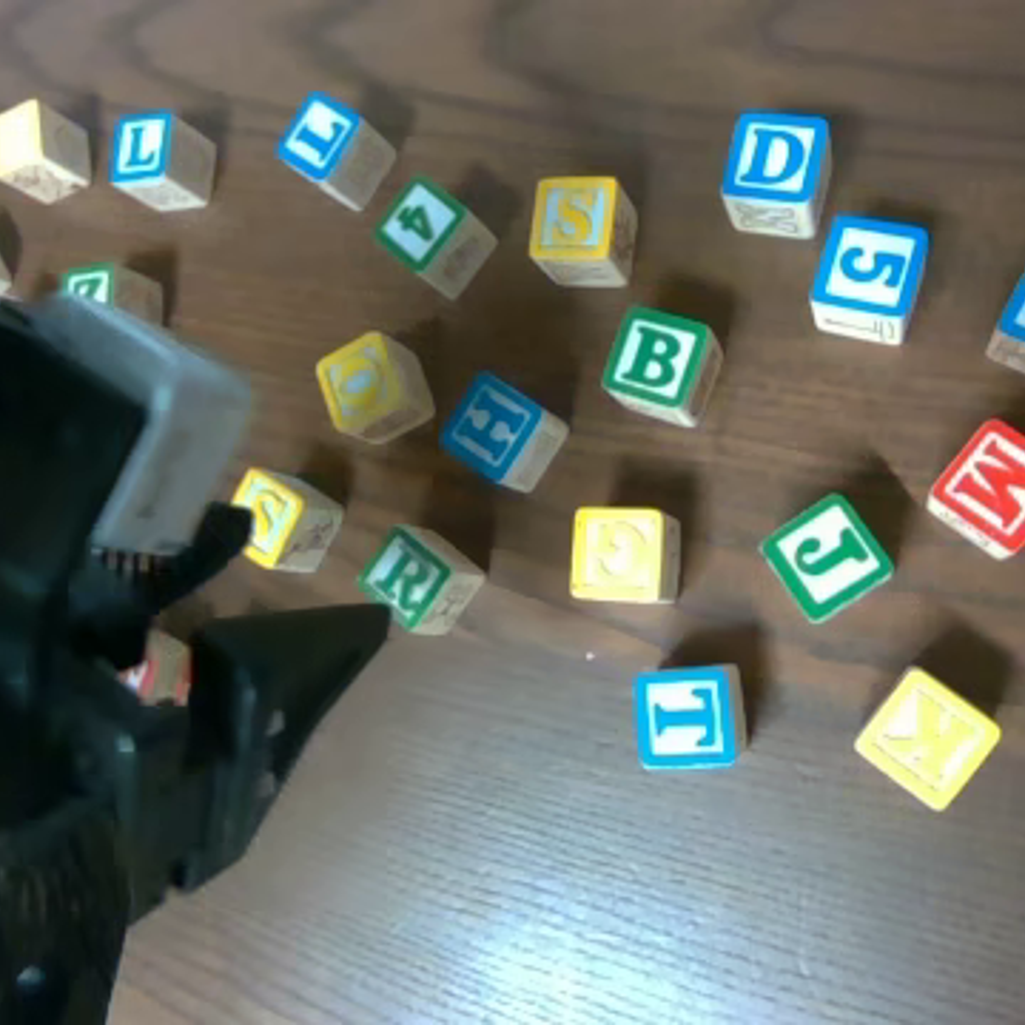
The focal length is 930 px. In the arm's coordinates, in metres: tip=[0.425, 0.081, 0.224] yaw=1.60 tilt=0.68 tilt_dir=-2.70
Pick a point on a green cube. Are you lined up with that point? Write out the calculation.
Green cube: at (832, 565)
Going straight down, the gripper lands at: (776, 733)
Offset right in the image ≈ 0.022 m
Offset up in the image ≈ 0.052 m
Image right, in the arm's axes = (cos(yaw), sin(yaw)) = (cos(1.60), sin(1.60)) = (-0.029, 1.000)
Image up, in the arm's axes = (-sin(yaw), cos(yaw)) = (-1.000, -0.029)
Move = offset right × image right + offset up × image up = 0.022 × (-0.029, 1.000) + 0.052 × (-1.000, -0.029) = (-0.053, 0.020) m
Goal = tip + move = (0.425, 0.081) + (-0.053, 0.020) = (0.372, 0.101) m
Length of the move = √((-0.053)² + 0.020²) = 0.057 m
Lined up (within 0.02 m)? 0.057 ≥ 0.02, so no
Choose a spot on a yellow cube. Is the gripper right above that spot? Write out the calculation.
Yellow cube: at (926, 738)
Going straight down, the gripper lands at: (776, 733)
Offset right in the image ≈ 0.046 m
Offset up in the image ≈ 0.001 m
Image right, in the arm's axes = (cos(yaw), sin(yaw)) = (cos(1.60), sin(1.60)) = (-0.029, 1.000)
Image up, in the arm's axes = (-sin(yaw), cos(yaw)) = (-1.000, -0.029)
Move = offset right × image right + offset up × image up = 0.046 × (-0.029, 1.000) + 0.001 × (-1.000, -0.029) = (-0.002, 0.046) m
Goal = tip + move = (0.425, 0.081) + (-0.002, 0.046) = (0.423, 0.127) m
Length of the move = √((-0.002)² + 0.046²) = 0.046 m
Lined up (within 0.02 m)? 0.046 ≥ 0.02, so no
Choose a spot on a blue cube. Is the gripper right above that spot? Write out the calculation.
Blue cube: at (687, 698)
Going straight down, the gripper lands at: (776, 733)
Offset right in the image ≈ -0.024 m
Offset up in the image ≈ 0.012 m
Image right, in the arm's axes = (cos(yaw), sin(yaw)) = (cos(1.60), sin(1.60)) = (-0.029, 1.000)
Image up, in the arm's axes = (-sin(yaw), cos(yaw)) = (-1.000, -0.029)
Move = offset right × image right + offset up × image up = -0.024 × (-0.029, 1.000) + 0.012 × (-1.000, -0.029) = (-0.011, -0.024) m
Goal = tip + move = (0.425, 0.081) + (-0.011, -0.024) = (0.414, 0.057) m
Length of the move = √((-0.011)² + (-0.024)²) = 0.026 m
Lined up (within 0.02 m)? 0.026 ≥ 0.02, so no
